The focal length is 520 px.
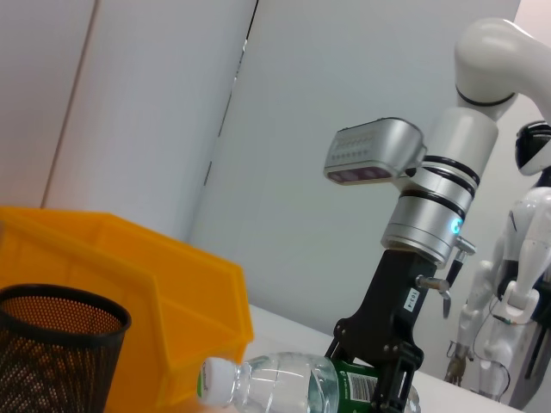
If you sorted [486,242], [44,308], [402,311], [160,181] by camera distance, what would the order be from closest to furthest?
1. [44,308]
2. [402,311]
3. [160,181]
4. [486,242]

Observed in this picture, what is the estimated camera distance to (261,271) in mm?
889

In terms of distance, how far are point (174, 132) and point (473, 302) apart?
1.96m

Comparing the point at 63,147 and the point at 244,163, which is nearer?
the point at 63,147

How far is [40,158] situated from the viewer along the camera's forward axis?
0.50 m

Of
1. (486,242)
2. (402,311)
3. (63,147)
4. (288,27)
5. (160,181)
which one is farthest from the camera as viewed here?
(486,242)

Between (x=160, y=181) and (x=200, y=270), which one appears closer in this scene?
(x=200, y=270)

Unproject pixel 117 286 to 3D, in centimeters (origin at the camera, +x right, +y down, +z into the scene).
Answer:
(-11.9, 6.1, 41.1)

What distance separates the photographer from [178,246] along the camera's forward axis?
0.55m

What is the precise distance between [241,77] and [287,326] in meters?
0.42

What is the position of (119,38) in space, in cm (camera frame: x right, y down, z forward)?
(-15.8, -17.9, 55.3)

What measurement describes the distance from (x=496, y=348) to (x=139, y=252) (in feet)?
5.23

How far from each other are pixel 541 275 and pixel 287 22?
4.866ft

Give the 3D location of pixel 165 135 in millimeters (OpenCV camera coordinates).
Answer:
(-143, -101, 721)

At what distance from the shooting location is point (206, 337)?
0.52m

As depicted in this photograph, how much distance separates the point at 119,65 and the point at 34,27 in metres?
0.13

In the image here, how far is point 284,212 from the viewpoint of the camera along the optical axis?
2.869ft

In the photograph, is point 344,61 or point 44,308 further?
point 344,61

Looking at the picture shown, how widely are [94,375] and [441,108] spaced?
65.4cm

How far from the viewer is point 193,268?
0.54 m

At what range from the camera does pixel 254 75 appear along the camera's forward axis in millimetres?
881

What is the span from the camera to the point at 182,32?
2.200 feet

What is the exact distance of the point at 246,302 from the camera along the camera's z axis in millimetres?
522
